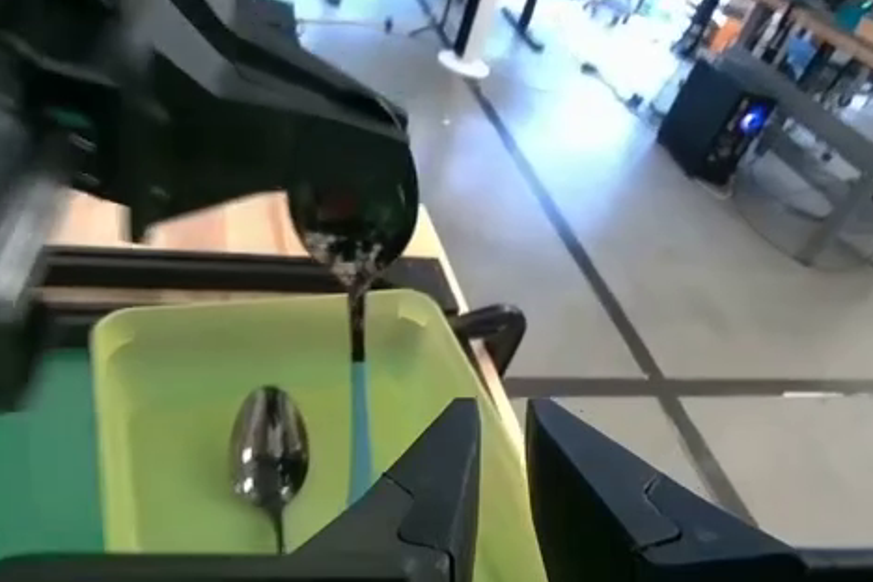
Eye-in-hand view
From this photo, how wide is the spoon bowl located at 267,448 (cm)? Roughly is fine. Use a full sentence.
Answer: The physical width of the spoon bowl located at 267,448 comes out to 4 centimetres.
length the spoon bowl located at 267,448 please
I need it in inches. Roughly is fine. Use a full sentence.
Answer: The estimated length of the spoon bowl located at 267,448 is 3 inches.
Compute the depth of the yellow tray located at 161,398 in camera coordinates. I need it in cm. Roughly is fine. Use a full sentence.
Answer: The yellow tray located at 161,398 has a depth from the camera of 35 centimetres.
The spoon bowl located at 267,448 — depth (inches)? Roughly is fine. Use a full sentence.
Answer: Along the camera's viewing axis, the spoon bowl located at 267,448 is 13 inches out.
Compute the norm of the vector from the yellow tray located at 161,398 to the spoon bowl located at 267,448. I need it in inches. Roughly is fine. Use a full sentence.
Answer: The yellow tray located at 161,398 and the spoon bowl located at 267,448 are 3 inches apart.
